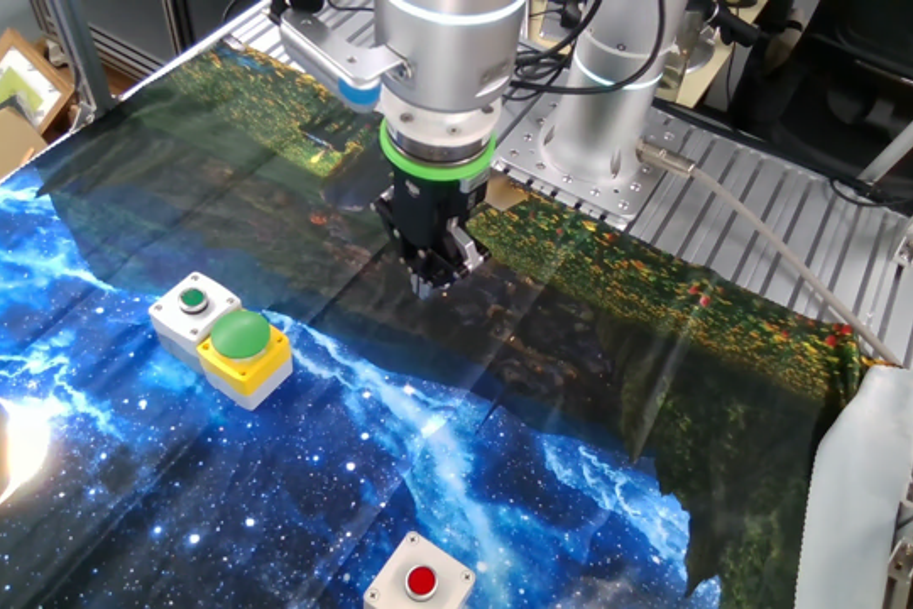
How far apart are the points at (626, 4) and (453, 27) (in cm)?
53.2
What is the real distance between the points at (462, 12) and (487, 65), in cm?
4.7
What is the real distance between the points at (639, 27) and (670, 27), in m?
0.043
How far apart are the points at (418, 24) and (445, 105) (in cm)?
6.1
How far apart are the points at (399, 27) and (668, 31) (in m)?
0.587
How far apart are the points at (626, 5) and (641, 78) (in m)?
0.107
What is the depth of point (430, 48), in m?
0.480
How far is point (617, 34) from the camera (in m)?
0.963
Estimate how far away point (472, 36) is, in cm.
47.5
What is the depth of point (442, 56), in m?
0.485
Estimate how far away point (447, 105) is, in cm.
51.5
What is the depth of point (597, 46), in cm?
99.2
